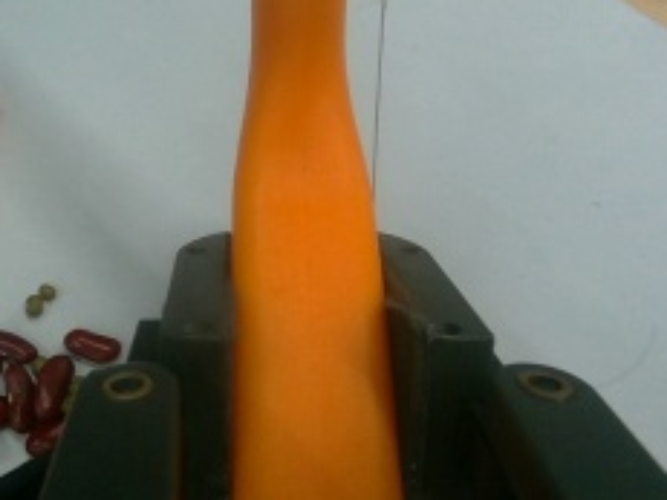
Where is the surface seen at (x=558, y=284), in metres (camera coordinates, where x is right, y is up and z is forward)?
(0.066, -0.010, 0.199)

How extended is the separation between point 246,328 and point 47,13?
17.5 cm

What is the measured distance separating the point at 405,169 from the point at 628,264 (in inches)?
2.90

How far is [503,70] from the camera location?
24.0cm

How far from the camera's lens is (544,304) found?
7.66 inches

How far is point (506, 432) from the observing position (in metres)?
0.070

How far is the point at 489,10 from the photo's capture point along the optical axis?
0.834 ft

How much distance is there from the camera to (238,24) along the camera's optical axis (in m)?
0.223

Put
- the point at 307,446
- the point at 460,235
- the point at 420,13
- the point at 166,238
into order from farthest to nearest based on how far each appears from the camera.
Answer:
1. the point at 420,13
2. the point at 460,235
3. the point at 166,238
4. the point at 307,446

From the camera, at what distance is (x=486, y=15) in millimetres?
253

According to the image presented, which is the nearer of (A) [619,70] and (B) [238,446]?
(B) [238,446]

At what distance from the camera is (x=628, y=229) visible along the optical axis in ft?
0.705

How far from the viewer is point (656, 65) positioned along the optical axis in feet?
0.847

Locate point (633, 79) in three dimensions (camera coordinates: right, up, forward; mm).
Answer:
(110, 63, 251)

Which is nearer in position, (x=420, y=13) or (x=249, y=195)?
(x=249, y=195)

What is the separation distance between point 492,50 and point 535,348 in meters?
0.116

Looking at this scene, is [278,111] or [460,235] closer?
[278,111]

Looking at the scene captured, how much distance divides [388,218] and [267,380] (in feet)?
0.394

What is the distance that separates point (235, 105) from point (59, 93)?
5.7 cm

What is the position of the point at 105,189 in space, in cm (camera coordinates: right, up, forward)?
(-6.8, 1.8, 18.0)

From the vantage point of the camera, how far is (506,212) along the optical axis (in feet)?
0.683

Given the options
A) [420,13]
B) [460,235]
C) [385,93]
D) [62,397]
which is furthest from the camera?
[420,13]
